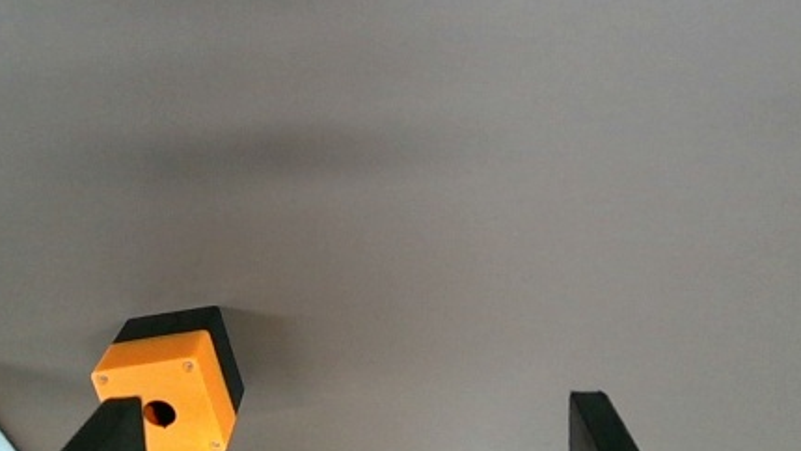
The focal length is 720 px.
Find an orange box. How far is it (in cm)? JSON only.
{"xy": [170, 360], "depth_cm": 45.9}
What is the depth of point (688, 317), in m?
0.518
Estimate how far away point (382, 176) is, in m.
0.484
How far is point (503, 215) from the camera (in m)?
0.492
